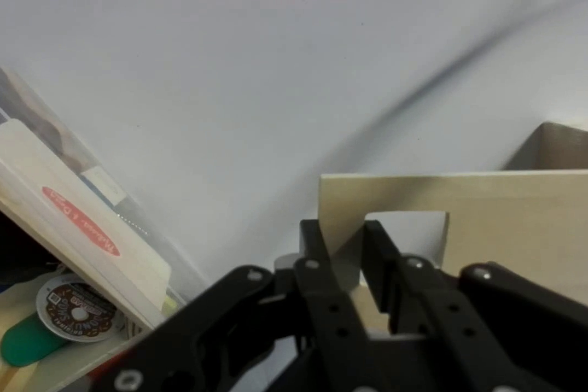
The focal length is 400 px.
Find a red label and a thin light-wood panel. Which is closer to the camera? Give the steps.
Red label: at (83, 221), depth ≈ 22.5 cm
Thin light-wood panel: at (525, 213), depth ≈ 16.2 cm
Depths: 16.2 < 22.5
Closer: thin light-wood panel
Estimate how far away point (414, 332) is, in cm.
10.8
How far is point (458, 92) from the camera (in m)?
0.27
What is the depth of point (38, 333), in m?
0.27
